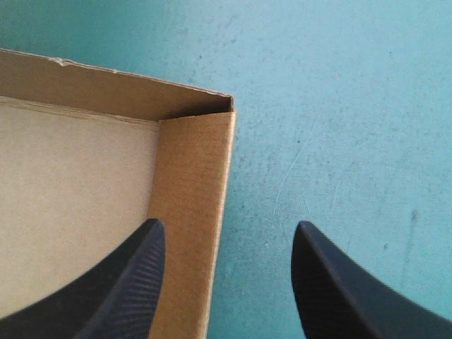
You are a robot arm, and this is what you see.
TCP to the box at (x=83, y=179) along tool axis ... 16 cm
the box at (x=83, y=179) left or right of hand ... left
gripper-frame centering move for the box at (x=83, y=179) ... 12 cm left, 5 cm down
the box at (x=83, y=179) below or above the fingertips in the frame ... above
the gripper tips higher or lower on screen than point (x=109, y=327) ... higher
